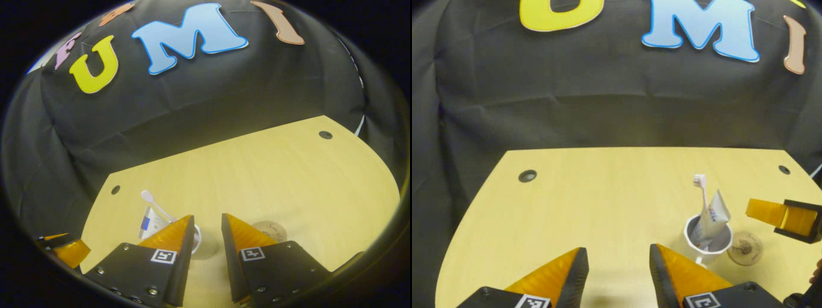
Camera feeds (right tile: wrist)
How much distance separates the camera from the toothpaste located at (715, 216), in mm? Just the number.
185

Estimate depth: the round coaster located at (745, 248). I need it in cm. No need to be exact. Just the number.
28

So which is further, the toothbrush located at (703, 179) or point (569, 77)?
point (569, 77)

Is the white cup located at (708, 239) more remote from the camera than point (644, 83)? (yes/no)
no

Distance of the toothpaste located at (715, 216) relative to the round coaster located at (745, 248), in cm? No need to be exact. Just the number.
23

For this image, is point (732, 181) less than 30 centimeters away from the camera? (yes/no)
no

